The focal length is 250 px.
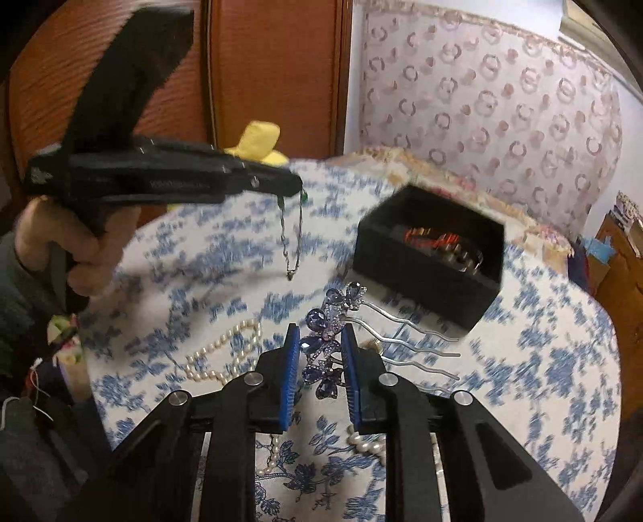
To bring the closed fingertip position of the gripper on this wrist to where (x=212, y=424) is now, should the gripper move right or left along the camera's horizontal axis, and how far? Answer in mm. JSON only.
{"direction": "left", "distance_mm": 35}

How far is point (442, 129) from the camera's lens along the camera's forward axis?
158.7 centimetres

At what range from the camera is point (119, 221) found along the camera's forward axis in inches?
4.36

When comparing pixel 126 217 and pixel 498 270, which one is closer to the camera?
pixel 126 217

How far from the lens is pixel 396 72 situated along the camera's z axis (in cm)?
150.2

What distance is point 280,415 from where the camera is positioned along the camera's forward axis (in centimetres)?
6.6

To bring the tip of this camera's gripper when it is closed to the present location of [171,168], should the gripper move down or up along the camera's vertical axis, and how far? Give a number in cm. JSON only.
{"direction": "up", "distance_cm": 7.7}

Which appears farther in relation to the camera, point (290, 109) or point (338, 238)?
point (290, 109)

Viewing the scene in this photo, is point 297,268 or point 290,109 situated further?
point 290,109

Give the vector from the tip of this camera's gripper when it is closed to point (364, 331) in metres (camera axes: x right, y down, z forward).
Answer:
(0.034, 0.011, 0.062)

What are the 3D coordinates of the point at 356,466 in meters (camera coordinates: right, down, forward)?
(0.022, 0.120, 0.115)

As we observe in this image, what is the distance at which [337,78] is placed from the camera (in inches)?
39.63

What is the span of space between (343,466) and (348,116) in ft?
7.929

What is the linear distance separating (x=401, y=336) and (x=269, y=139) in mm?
636

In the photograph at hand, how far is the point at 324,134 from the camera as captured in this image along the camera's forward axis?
119.3 cm

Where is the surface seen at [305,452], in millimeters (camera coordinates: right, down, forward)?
(-9, 112, 122)

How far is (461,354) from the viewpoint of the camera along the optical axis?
0.172 meters

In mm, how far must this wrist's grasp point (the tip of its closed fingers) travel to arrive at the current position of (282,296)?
93

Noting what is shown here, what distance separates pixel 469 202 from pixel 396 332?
43.85 inches

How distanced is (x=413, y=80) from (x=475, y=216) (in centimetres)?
201.5

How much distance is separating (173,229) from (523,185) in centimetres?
218.3

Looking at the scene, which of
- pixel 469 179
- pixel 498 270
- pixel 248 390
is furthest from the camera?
pixel 469 179

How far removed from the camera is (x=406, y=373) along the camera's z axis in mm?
163

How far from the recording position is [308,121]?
1.054m

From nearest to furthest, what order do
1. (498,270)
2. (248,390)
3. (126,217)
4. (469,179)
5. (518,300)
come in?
(248,390), (126,217), (498,270), (518,300), (469,179)

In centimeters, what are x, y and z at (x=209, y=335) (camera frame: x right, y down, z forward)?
(-9.0, 5.2, 18.1)
